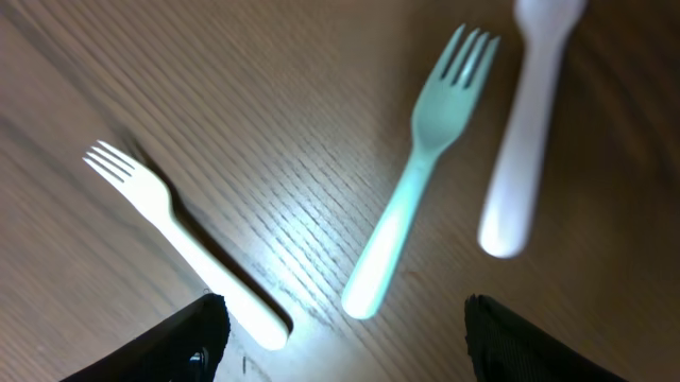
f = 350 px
Question: Let me know the depth of the surface at (x=5, y=235).
Answer: 24 centimetres

Question: Let me know the depth of the surface at (x=511, y=114).
Answer: 17 centimetres

Question: Let me know the depth of the surface at (x=494, y=319).
Answer: 8 centimetres

